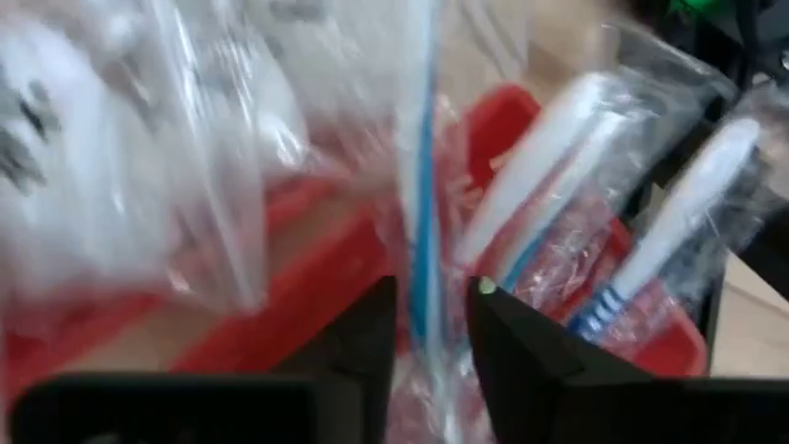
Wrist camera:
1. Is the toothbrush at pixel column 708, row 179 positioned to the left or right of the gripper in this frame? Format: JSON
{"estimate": "right"}
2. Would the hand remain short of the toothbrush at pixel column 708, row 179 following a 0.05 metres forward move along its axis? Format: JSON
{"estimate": false}
